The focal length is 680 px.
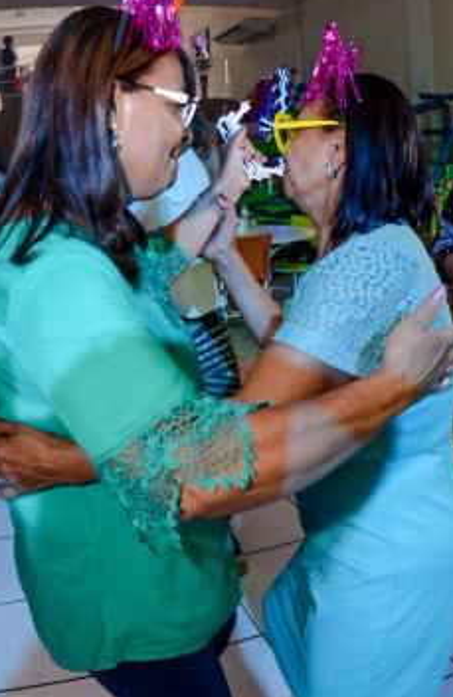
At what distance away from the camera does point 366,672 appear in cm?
129

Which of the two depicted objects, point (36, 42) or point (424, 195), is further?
point (36, 42)

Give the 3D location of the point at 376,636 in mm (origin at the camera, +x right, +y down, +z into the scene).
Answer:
(272, 507, 1260)

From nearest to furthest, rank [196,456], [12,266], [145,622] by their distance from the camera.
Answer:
[196,456] → [12,266] → [145,622]

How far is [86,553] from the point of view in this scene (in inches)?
41.9

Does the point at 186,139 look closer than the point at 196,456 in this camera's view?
No

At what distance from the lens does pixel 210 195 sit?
159cm

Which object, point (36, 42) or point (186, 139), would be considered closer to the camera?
point (186, 139)

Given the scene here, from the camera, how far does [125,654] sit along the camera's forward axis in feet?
3.63

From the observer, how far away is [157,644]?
1.11 metres

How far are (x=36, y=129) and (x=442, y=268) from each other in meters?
1.79

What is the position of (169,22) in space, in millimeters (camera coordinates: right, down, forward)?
(-91, -523, 1049)

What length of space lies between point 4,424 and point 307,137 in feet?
2.58

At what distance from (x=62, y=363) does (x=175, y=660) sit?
0.63 m

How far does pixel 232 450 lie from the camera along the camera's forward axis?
2.43ft

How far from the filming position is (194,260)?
151cm

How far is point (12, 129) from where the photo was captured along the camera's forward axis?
35.1ft

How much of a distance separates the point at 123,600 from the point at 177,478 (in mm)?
440

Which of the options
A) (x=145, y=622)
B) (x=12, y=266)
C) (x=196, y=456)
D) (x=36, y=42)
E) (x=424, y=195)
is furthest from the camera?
(x=36, y=42)

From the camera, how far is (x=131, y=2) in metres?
1.06

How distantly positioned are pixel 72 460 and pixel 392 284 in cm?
54

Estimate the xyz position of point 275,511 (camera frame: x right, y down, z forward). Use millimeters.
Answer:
(226, 708, 3094)

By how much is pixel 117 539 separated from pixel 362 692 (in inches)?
23.5
